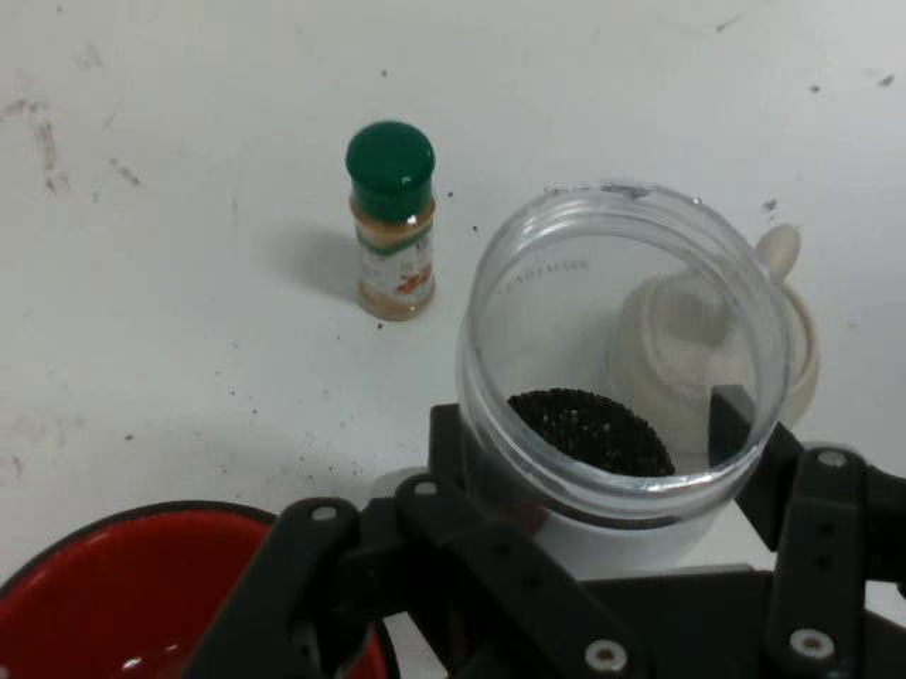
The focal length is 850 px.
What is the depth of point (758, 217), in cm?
46.7
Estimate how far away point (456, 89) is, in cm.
50.6
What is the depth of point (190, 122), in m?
0.48
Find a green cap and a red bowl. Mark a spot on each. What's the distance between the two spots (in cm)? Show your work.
Green cap: pixel (388, 156), depth ≈ 34.5 cm
Red bowl: pixel (121, 600), depth ≈ 31.9 cm
Gap across the image ≈ 19.6 cm
Depth gap = 34.5 - 31.9 = 2.6 cm
Total distance = √(gap across the image² + depth gap²) = √(19.6² + 2.6²) = 19.8 cm
